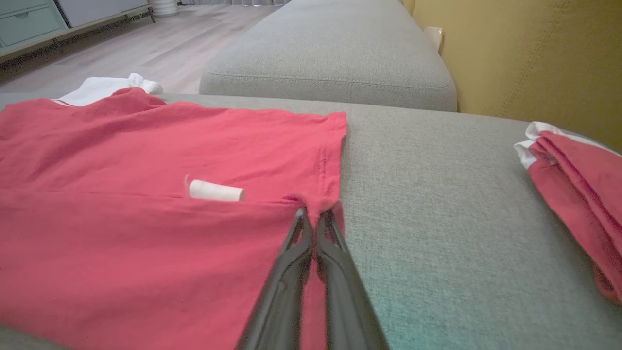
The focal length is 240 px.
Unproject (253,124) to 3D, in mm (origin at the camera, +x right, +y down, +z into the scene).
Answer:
(-59, -71, 243)

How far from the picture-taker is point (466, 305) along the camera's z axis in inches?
4.96

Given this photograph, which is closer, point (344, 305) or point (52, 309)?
point (344, 305)

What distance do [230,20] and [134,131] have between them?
288.0 centimetres

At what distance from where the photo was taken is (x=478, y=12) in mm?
466

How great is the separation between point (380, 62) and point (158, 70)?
1.519 metres

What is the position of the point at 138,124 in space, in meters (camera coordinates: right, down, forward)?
(-0.170, -0.069, 0.230)

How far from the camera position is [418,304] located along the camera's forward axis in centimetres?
12.6

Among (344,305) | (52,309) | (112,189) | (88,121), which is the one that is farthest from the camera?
(88,121)

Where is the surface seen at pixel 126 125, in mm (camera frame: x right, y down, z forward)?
(-178, -66, 226)

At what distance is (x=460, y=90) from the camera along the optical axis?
0.501 metres

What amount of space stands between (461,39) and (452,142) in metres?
0.472

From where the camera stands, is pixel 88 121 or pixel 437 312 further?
pixel 88 121

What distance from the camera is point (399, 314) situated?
0.122m

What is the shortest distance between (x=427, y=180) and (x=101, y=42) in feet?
9.426

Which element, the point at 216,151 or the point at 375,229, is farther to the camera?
the point at 216,151

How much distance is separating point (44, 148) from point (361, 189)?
0.872 ft

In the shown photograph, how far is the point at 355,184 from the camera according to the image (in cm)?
18.5

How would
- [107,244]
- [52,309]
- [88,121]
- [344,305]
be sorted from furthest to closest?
1. [88,121]
2. [107,244]
3. [52,309]
4. [344,305]

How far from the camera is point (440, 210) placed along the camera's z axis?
6.72 inches

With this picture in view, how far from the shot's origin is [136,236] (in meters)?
0.134

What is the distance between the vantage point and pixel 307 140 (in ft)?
0.706

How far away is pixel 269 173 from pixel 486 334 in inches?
6.42
